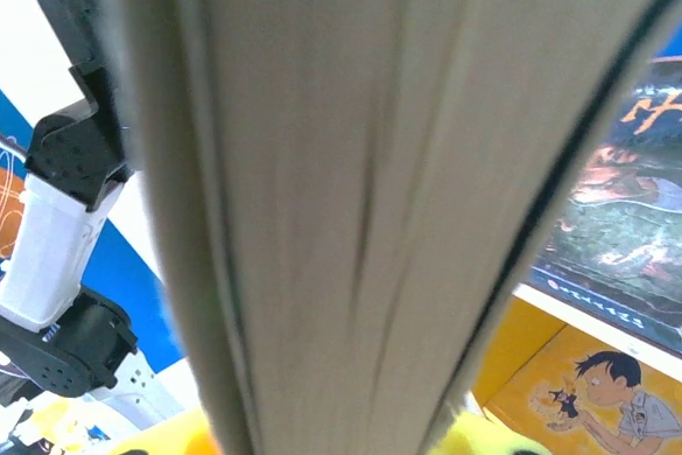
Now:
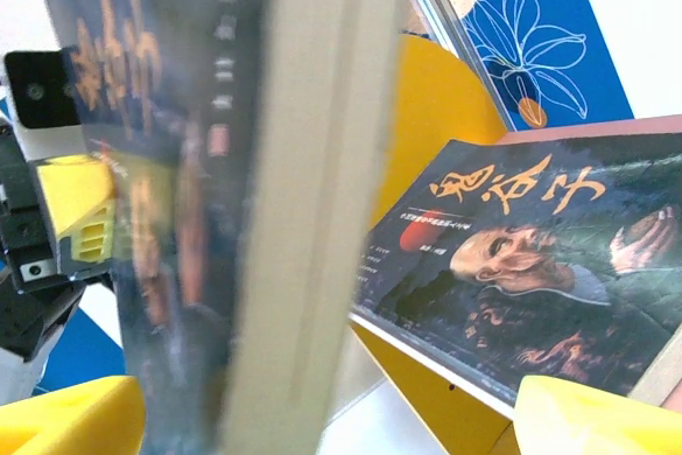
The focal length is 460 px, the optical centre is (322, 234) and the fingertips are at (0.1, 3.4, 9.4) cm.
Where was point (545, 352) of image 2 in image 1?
[622, 256]
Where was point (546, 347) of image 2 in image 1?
[624, 251]
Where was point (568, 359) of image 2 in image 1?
[649, 262]
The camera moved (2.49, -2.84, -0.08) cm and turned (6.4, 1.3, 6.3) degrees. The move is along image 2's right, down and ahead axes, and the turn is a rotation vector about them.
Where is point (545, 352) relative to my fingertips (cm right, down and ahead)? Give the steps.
In image 1: (622, 256)
Lens distortion: small
Corrected for the turn = (622, 256) rotated by (-6.4, -1.3, -6.3) degrees = (613, 275)
Parallax in y = 275 - 352 = -77 px
Pixels from centre = 275 - 234 = 41 px
Depth = (focal length × move down - pixels from centre × move ahead) / parallax = (460 × (-2.84) - 41 × (-0.08)) / (-77) = (-1306.4 - (-3.28)) / (-77) = -1303.12 / (-77) = 16.9 cm
Right of the camera = (x - centre x) × depth / focal length = (545 - 322) × 16.9 / 460 = 8.2 cm
Down from the camera = (y - centre y) × depth / focal length = (352 - 234) × 16.9 / 460 = 4.3 cm
From the fingertips = (right, down, depth) - fingertips = (8.2, 4.3, 16.9) - (0.1, 3.4, 9.4) = (8.1, 0.9, 7.5) cm
Is that point where the fingertips would close? no
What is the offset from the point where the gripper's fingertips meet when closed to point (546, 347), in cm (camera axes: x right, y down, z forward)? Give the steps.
In image 1: (624, 251)
Lens distortion: small
Corrected for the turn = (624, 251) rotated by (-6.4, -1.3, -6.3) degrees = (614, 270)
Parallax in y = 270 - 347 = -77 px
Pixels from centre = 270 - 234 = 36 px
Depth = (focal length × move down - pixels from centre × move ahead) / parallax = (460 × (-2.84) - 36 × (-0.08)) / (-77) = (-1306.4 - (-2.88)) / (-77) = -1303.52 / (-77) = 16.9 cm
Right of the camera = (x - centre x) × depth / focal length = (546 - 322) × 16.9 / 460 = 8.2 cm
Down from the camera = (y - centre y) × depth / focal length = (347 - 234) × 16.9 / 460 = 4.2 cm
From the fingertips = (right, down, depth) - fingertips = (8.2, 4.2, 16.9) - (0.1, 3.4, 9.4) = (8.1, 0.8, 7.5) cm
Is that point where the fingertips would close? no
